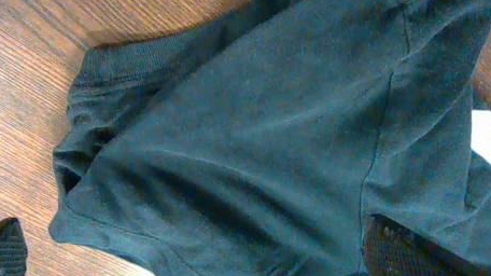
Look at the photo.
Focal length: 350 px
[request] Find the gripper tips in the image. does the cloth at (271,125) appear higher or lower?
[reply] In the image, the cloth at (271,125) appears higher than the gripper tips.
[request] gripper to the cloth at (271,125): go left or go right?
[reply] I'd say right.
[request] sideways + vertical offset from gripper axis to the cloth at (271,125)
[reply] Move the gripper 1.8 in to the right and 1.1 in down.
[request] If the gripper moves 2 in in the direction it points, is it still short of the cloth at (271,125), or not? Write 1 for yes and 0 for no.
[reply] 1
